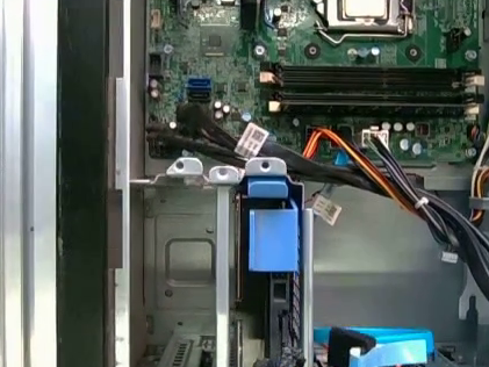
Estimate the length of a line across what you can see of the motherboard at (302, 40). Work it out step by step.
Physical span: about 24.5 cm
Edges: (149, 40), (479, 40)
Apparent span = 479 - 149 = 330 px
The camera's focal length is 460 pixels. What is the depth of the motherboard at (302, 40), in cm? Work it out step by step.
Distance from the camera = focal length * physical span / apparent span = 460 * 24.5 / 330 = 34.2 cm
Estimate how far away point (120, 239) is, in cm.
18.3
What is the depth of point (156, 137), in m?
0.301
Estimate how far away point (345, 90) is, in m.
0.335
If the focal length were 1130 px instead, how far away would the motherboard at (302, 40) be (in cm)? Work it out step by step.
Distance from the camera = focal length * physical span / apparent span = 1130 * 24.5 / 330 = 83.9 cm
